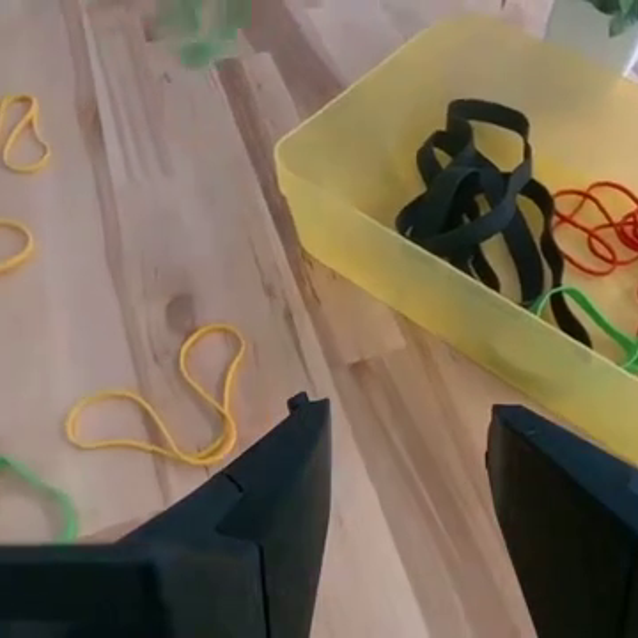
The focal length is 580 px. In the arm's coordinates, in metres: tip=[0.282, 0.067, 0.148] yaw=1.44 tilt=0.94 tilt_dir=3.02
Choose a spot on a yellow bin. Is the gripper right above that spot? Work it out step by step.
Yellow bin: pixel (369, 151)
Spot straight below the gripper: (389, 573)
Offset right in the picture: about -0.008 m
Offset up in the picture: about 0.255 m
Picture right, in the arm's axes = (cos(yaw), sin(yaw)) = (cos(1.44), sin(1.44)) = (0.130, 0.991)
Picture up, in the arm's axes = (-sin(yaw), cos(yaw)) = (-0.991, 0.130)
Move = offset right * picture right + offset up * picture up = -0.008 * (0.130, 0.991) + 0.255 * (-0.991, 0.130) = (-0.254, 0.025) m
Goal = tip + move = (0.282, 0.067) + (-0.254, 0.025) = (0.028, 0.092) m
Length of the move = sqrt((-0.254)^2 + 0.025^2) = 0.255 m
Lined up (within 0.02 m)? 0.255 >= 0.02, so no
